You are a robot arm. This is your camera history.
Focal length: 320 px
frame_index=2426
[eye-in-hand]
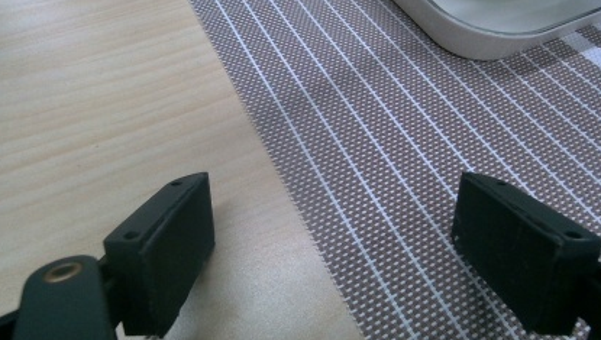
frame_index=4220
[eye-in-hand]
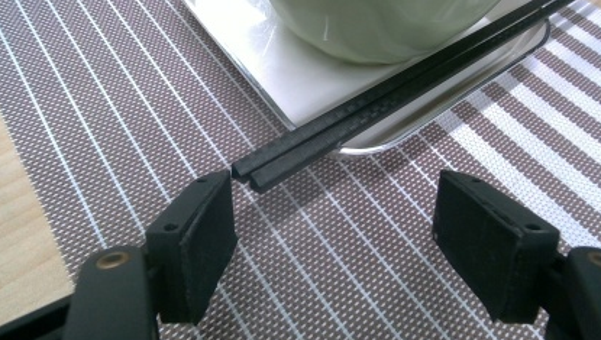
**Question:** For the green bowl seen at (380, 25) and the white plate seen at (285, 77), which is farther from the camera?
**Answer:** the white plate

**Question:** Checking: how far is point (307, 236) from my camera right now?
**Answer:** roughly 11.5 cm

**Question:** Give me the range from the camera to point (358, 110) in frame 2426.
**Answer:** roughly 12.7 cm

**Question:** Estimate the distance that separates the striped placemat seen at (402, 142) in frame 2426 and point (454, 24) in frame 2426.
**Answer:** roughly 5.5 cm

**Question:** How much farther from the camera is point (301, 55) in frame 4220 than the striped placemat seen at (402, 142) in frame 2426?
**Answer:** 3.6 cm

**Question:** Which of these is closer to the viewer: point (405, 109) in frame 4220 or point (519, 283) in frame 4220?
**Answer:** point (519, 283) in frame 4220

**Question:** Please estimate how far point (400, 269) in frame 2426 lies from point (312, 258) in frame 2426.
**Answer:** roughly 2.7 cm

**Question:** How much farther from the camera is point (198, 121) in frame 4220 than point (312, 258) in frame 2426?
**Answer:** 3.7 cm

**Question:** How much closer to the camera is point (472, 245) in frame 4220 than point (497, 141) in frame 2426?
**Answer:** 4.1 cm

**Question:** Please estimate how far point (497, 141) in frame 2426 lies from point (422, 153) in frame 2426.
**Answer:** roughly 3.1 cm

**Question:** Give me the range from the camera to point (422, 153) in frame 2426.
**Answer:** roughly 11.7 cm

